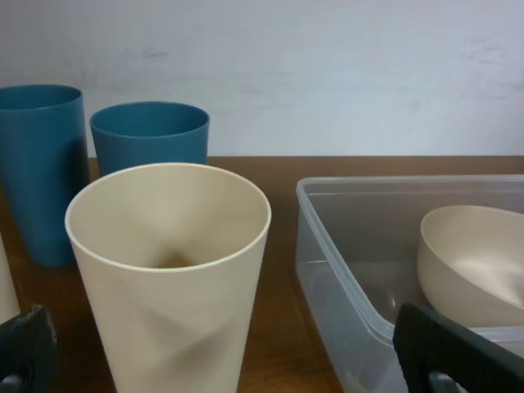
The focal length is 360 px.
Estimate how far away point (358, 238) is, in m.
0.373
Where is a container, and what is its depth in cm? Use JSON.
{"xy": [362, 213], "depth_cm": 35.9}
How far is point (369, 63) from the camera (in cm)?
60.2
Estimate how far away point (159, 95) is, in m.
0.588
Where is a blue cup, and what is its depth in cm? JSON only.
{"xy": [30, 116], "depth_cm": 27.9}
